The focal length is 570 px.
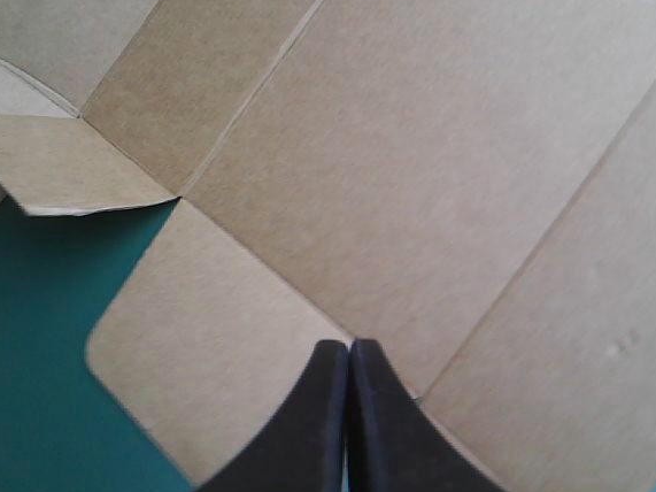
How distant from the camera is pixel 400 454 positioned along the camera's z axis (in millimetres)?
78

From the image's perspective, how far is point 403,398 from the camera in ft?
0.31

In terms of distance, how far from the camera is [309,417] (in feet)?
0.29

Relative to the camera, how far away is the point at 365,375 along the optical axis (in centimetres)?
10.1

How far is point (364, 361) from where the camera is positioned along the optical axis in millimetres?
106

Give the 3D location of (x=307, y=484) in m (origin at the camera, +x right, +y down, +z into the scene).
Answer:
(-0.002, 0.029, 0.070)

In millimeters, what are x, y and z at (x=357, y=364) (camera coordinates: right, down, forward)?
(5, 22, 105)

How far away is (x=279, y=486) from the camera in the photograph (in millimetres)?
69

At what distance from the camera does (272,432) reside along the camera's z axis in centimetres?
8.3

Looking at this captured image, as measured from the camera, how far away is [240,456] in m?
0.08

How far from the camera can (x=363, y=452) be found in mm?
82
